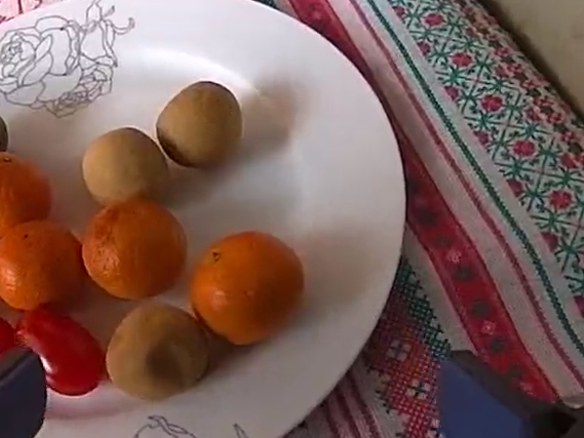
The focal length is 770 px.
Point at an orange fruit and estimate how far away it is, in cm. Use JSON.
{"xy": [248, 277], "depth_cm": 20.6}
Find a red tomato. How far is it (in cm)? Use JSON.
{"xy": [72, 355], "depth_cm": 21.3}
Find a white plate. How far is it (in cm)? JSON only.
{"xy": [316, 174], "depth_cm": 25.0}
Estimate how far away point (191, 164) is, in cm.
25.1
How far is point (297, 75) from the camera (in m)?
0.27
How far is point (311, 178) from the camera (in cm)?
24.9
